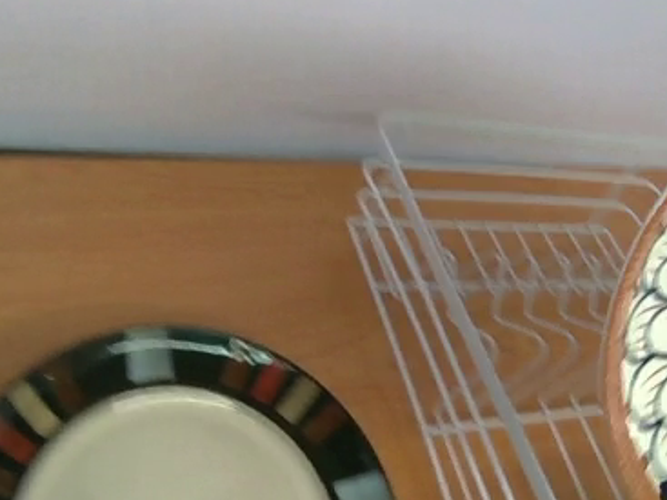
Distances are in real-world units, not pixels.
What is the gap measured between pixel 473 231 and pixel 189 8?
0.305 metres

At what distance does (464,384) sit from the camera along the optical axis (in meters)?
0.507

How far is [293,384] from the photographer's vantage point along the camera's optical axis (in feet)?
1.324

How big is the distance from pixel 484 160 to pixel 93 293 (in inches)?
16.49

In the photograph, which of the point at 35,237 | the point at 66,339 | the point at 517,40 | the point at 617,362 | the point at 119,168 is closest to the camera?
the point at 617,362

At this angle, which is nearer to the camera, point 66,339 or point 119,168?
point 66,339

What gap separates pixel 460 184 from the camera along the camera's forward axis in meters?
0.667

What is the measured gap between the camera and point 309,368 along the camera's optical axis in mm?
473

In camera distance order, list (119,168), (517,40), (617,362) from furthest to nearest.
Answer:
(517,40) > (119,168) > (617,362)

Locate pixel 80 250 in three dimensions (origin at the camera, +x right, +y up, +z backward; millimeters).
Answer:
(-167, 0, -465)

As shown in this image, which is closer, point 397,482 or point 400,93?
point 397,482

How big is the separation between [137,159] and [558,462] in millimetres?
379

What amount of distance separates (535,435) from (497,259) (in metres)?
0.164

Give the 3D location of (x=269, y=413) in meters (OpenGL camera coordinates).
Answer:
(-0.036, -0.091, -0.397)

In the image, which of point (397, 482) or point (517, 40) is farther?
point (517, 40)

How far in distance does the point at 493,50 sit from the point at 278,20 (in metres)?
0.195

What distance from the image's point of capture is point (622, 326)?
0.237 m

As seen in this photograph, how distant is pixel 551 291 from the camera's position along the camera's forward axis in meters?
0.613

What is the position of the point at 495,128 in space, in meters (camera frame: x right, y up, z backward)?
(0.151, 0.114, -0.669)

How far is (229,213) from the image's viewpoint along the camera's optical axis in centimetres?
53.6

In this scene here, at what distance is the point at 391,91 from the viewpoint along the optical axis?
599 millimetres

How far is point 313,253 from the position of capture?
0.541 meters

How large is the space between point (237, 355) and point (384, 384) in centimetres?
12.9
